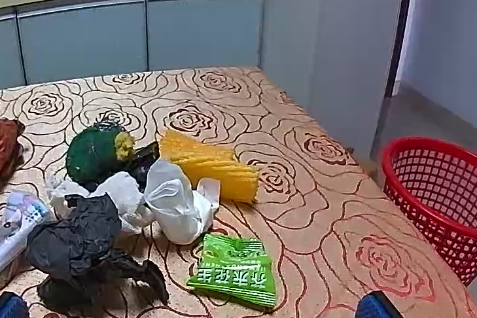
For the green packet at (x=235, y=269), the width is 5.2 cm.
